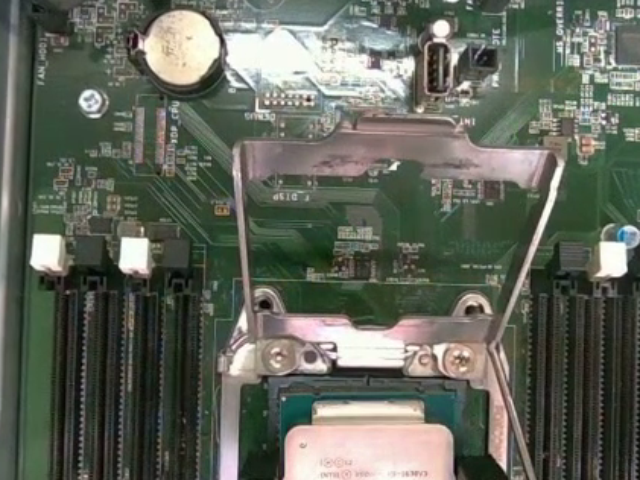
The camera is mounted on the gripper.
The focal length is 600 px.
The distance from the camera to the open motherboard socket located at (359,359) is 15.4 cm.
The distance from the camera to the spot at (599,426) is 15.7 cm.
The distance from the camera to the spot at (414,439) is 14.7 cm.
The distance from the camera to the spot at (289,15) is 16.4 cm.
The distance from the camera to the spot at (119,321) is 15.7 cm.
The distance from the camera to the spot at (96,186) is 16.1 cm.
